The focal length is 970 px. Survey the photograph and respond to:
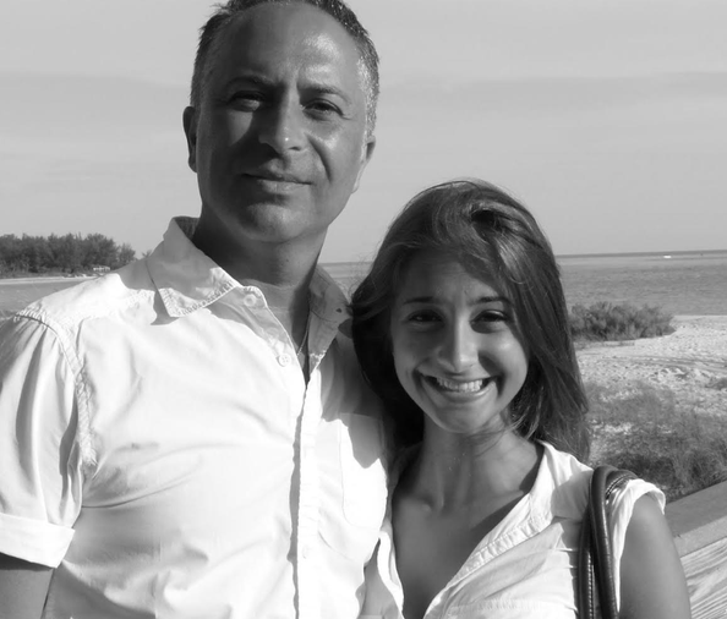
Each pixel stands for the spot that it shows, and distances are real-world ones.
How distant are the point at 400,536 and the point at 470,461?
0.84ft

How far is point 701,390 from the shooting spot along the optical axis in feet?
40.2

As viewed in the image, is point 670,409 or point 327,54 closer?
point 327,54

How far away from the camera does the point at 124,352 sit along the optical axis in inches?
73.3

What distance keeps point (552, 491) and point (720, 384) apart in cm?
1106

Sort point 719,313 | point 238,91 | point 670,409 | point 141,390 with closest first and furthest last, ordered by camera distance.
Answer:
point 141,390
point 238,91
point 670,409
point 719,313

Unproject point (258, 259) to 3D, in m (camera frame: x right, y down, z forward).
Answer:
(-0.24, -0.12, 2.25)

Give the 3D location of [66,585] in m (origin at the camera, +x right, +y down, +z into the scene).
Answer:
(-0.56, 0.52, 1.81)

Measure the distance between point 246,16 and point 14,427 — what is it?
3.57 feet

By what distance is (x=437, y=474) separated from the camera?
7.87 ft

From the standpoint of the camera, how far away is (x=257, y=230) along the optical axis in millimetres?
2175

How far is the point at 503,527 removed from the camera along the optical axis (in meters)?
2.14

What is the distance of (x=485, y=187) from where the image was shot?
7.89ft

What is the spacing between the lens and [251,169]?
2167 mm

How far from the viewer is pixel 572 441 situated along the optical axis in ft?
8.27

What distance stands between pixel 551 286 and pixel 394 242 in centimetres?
40

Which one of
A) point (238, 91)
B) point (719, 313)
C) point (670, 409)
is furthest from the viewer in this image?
point (719, 313)

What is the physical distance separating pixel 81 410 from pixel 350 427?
2.34 ft

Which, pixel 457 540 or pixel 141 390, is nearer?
pixel 141 390

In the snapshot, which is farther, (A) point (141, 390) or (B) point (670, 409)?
(B) point (670, 409)

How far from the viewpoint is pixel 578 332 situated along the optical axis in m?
20.3

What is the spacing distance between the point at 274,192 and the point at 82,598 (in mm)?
945

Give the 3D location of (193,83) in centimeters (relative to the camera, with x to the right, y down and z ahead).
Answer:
(-42, -56, 240)
